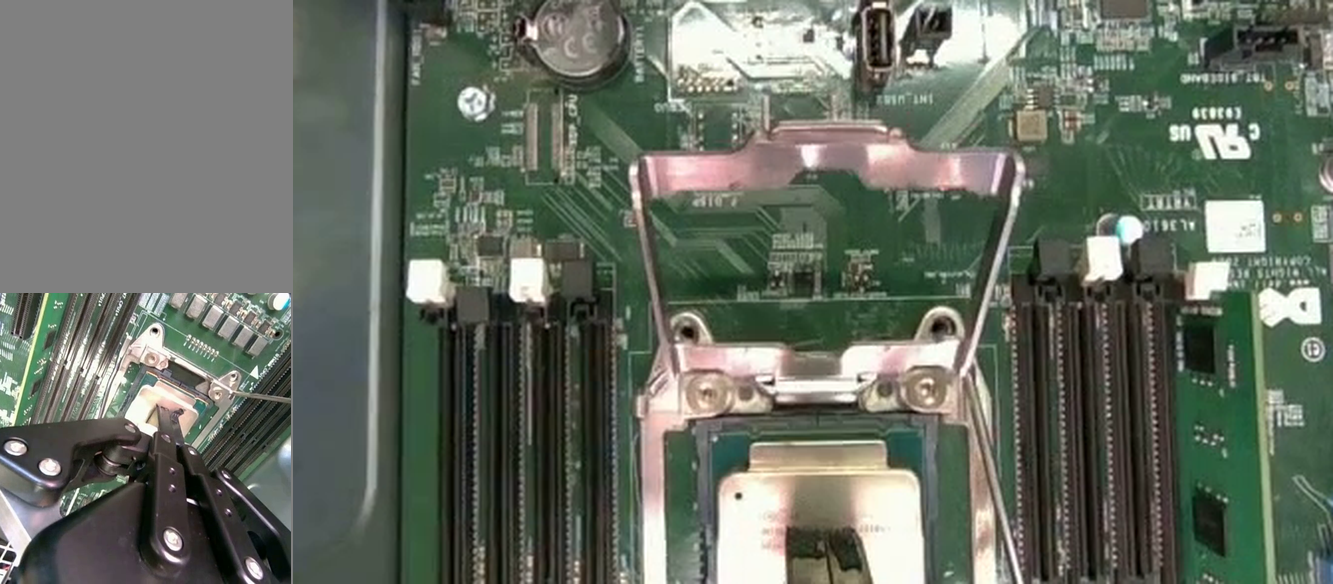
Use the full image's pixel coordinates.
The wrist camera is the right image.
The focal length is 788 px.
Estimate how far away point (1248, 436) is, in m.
0.141
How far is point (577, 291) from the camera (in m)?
0.157
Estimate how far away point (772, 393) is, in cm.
16.5
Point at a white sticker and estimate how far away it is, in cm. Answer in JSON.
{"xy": [1234, 224], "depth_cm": 17.4}
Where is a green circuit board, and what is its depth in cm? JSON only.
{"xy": [1077, 67], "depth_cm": 17.6}
